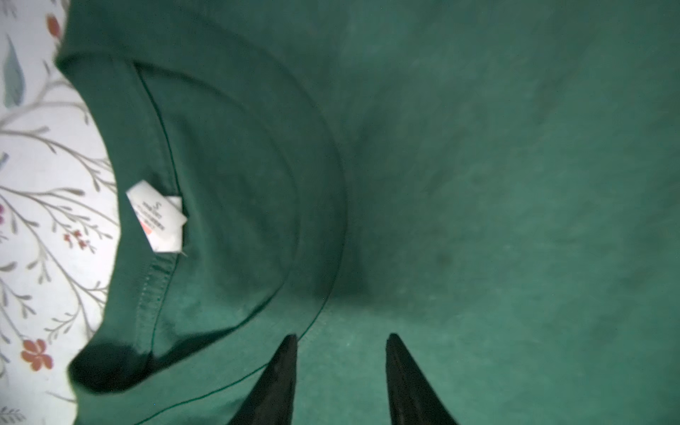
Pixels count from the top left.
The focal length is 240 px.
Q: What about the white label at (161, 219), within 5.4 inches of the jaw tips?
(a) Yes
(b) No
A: a
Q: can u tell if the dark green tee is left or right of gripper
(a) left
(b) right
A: b
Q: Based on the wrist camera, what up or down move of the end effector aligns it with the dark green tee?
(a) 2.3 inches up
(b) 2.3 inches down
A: a
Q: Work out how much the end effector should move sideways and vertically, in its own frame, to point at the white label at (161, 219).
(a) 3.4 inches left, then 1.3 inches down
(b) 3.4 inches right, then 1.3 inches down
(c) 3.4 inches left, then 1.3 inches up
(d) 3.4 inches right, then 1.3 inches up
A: c
